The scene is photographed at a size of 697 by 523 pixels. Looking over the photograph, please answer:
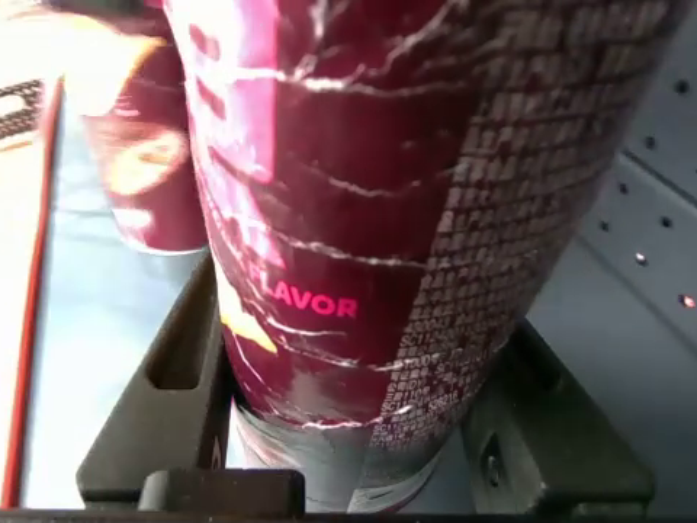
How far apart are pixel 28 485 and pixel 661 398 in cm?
27.2

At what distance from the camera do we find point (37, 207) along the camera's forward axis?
0.988ft

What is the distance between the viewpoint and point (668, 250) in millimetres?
221

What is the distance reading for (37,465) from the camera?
0.192m

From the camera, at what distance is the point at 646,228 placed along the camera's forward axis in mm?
228

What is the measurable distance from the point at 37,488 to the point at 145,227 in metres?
0.122

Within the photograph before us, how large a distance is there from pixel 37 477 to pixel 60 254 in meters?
0.134

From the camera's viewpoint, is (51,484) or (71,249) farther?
(71,249)

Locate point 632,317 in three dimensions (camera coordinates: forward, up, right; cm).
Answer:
(23.9, -2.7, 13.5)

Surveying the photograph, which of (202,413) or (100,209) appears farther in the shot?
(100,209)

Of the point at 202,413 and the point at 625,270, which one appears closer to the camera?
the point at 202,413

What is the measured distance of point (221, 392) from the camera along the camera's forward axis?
8.4 centimetres

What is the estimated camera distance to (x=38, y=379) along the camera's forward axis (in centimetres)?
21.8

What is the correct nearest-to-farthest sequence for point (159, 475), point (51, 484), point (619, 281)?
point (159, 475)
point (51, 484)
point (619, 281)

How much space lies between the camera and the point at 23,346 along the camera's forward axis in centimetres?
23.0

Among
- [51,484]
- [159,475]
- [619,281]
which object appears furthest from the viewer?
[619,281]

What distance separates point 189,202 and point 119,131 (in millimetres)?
45

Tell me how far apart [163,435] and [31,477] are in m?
0.170

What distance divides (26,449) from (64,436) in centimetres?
1.6

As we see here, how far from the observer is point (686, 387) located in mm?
217

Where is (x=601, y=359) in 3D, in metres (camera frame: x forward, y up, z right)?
(0.230, -0.045, 0.116)

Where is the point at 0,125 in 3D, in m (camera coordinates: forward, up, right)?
(0.625, 0.193, -0.492)

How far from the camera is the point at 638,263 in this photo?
0.238 m
